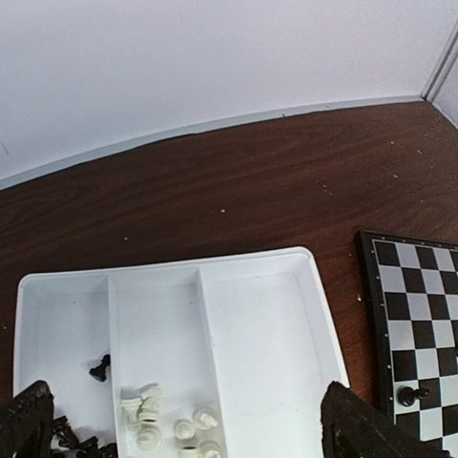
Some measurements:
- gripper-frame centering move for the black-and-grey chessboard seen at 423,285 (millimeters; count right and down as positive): 265, 82
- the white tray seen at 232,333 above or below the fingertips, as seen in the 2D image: above
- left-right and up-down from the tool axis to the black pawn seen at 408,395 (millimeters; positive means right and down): 208, 141
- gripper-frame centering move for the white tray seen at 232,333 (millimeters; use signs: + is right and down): 40, 107
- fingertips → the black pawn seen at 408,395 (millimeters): 265
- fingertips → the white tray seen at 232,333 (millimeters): 195
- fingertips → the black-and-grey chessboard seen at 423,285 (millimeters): 332
